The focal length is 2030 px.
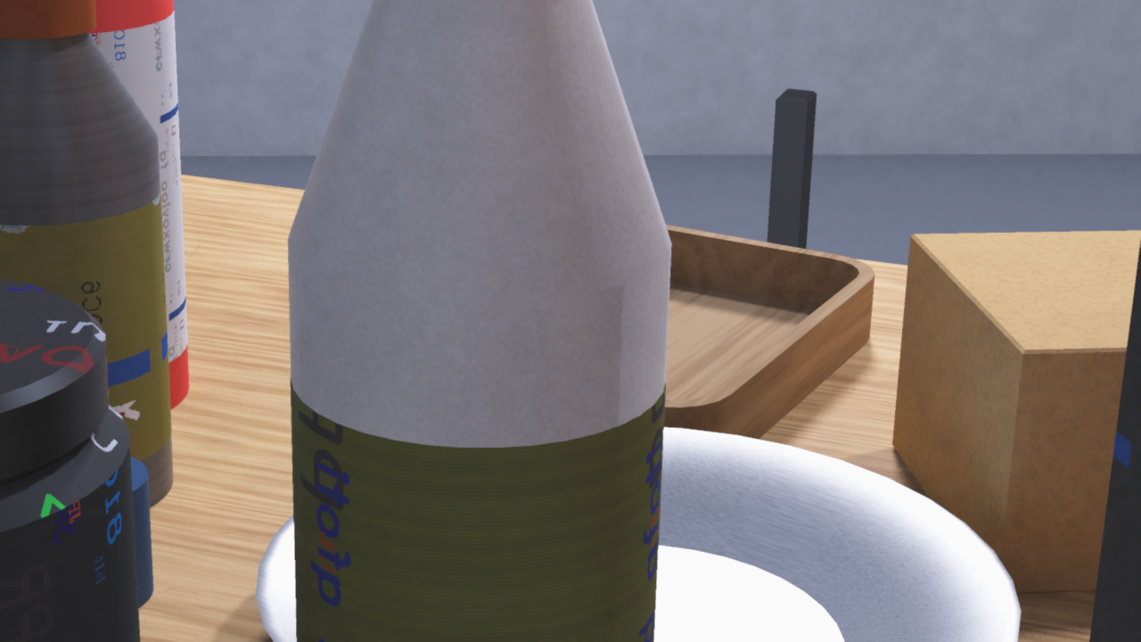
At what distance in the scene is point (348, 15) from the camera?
12.431 ft

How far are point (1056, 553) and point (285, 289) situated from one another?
31.1 centimetres

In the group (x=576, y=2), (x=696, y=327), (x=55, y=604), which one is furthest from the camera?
(x=696, y=327)

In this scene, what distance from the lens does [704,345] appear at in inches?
26.00

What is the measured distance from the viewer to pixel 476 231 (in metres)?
0.290

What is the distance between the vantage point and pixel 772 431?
23.71 inches

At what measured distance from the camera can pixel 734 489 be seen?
1.739 ft

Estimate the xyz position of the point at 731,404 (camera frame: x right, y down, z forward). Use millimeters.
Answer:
(45, 23, 570)

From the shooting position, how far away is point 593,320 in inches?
11.70

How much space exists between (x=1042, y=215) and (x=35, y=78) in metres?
3.278

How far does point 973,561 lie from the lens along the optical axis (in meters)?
0.480

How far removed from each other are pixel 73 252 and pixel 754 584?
18.8 cm

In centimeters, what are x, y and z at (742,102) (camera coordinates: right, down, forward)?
(33.2, -42.4, 392.4)

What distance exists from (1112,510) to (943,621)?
4.28 inches

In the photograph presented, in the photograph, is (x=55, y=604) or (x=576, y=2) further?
(x=55, y=604)

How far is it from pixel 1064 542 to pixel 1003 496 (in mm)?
20

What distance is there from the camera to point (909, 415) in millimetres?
575

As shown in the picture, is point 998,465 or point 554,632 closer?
point 554,632

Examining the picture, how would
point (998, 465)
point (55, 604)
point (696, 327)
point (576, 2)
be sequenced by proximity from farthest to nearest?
point (696, 327), point (998, 465), point (55, 604), point (576, 2)

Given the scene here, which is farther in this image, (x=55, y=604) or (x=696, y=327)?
(x=696, y=327)

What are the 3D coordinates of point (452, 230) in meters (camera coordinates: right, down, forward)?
(-0.017, -0.013, 0.290)

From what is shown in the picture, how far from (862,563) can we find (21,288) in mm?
229

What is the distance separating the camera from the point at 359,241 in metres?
0.295
